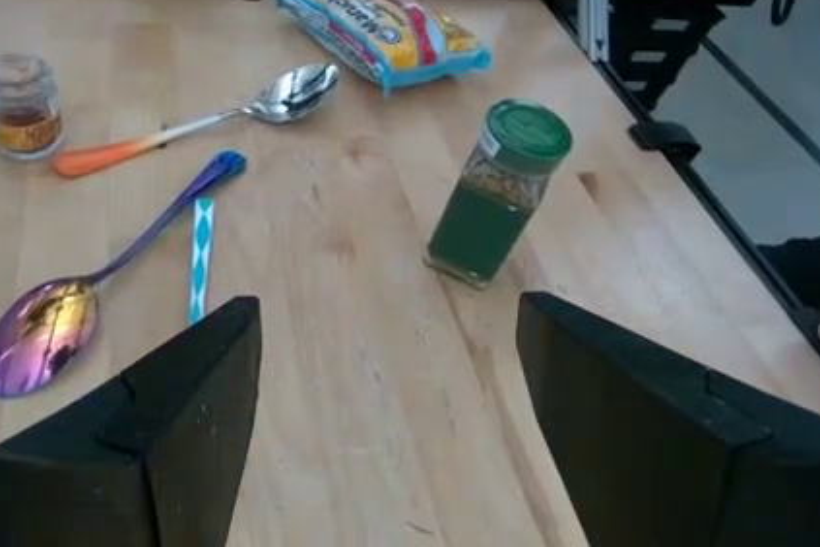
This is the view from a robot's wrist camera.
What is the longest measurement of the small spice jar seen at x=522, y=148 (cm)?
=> about 10.8 cm
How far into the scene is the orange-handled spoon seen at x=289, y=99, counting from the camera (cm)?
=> about 43.9 cm
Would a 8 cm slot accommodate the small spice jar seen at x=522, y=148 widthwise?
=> yes
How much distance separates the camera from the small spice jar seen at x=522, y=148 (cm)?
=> about 30.3 cm
